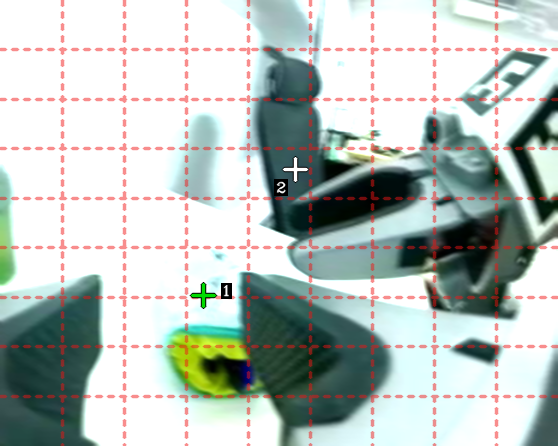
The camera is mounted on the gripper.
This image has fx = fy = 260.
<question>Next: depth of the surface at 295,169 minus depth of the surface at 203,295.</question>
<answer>by 57.0 centimetres</answer>
